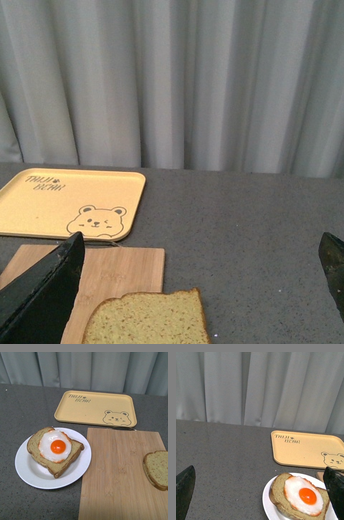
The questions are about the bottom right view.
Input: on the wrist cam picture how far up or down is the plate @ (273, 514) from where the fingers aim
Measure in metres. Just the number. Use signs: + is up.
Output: -0.25
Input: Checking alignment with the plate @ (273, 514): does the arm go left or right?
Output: right
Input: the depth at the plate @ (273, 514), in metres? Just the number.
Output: 0.35
